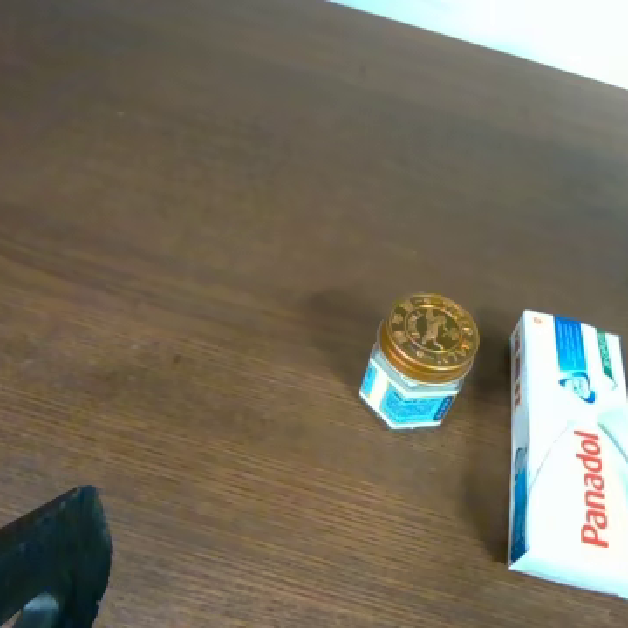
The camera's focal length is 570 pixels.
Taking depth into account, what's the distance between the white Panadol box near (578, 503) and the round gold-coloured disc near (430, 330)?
My estimate is 3.4 inches.
